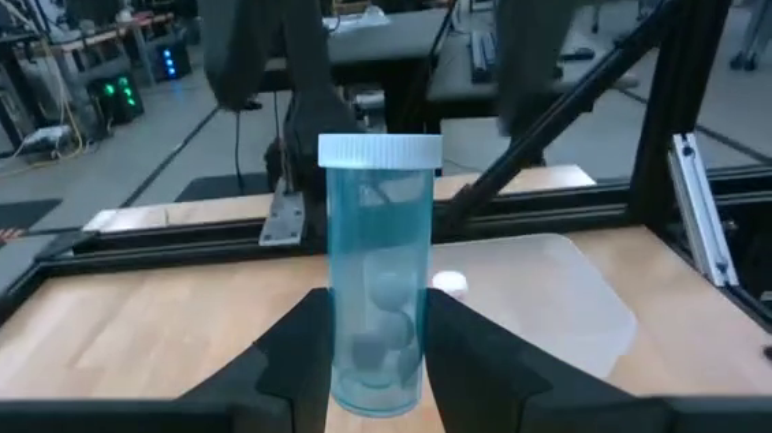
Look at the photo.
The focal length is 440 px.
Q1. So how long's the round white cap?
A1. That's around 2.5 cm.

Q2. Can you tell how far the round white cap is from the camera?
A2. Approximately 8.7 cm.

